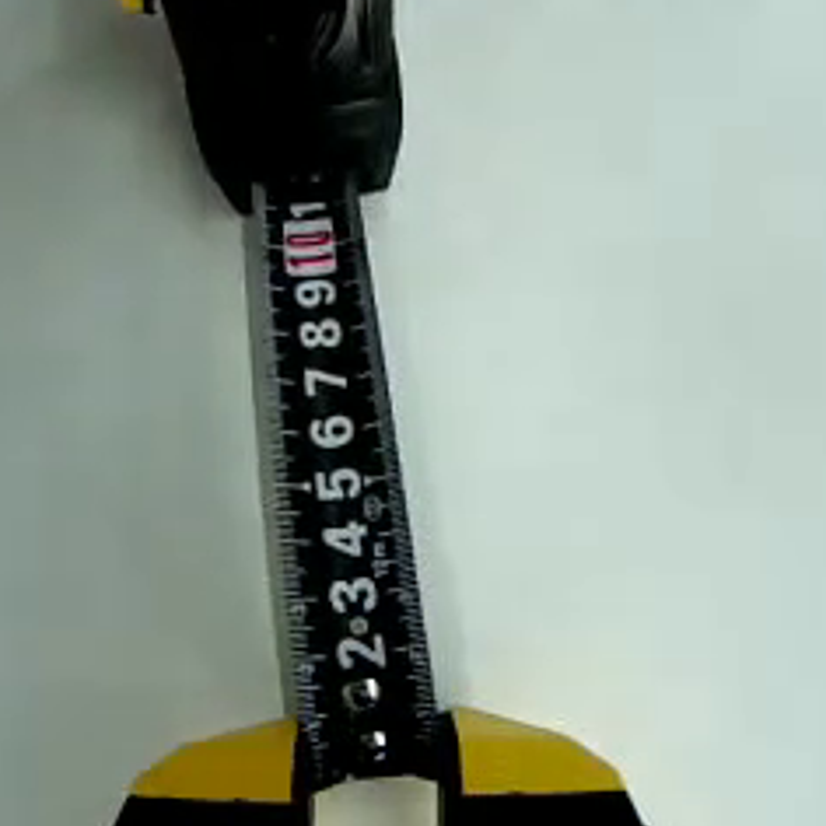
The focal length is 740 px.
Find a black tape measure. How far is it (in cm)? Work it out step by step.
Pixel: (341, 526)
Opposite edges: (266, 490), (398, 472)
Size in the image = √((398 - 266)² + (490 - 472)²) = 133 px
Physical size ≈ 2.4 cm
Depth = focal length × physical size / size in the image = 740 × 2.4 / 133 = 13.4 cm
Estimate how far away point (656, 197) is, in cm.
16.2
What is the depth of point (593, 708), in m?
0.124
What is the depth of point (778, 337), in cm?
14.8
